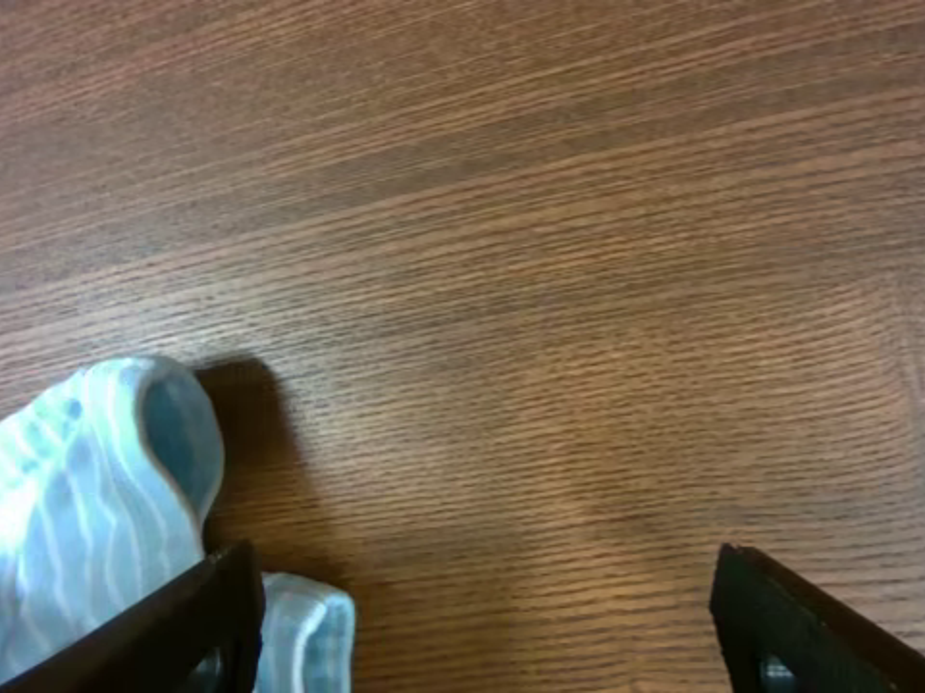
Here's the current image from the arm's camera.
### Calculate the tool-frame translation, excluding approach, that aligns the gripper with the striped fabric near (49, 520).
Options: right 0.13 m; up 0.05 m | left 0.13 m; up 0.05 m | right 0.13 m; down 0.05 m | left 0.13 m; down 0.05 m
left 0.13 m; down 0.05 m

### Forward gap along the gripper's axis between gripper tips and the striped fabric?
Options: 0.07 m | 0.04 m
0.07 m

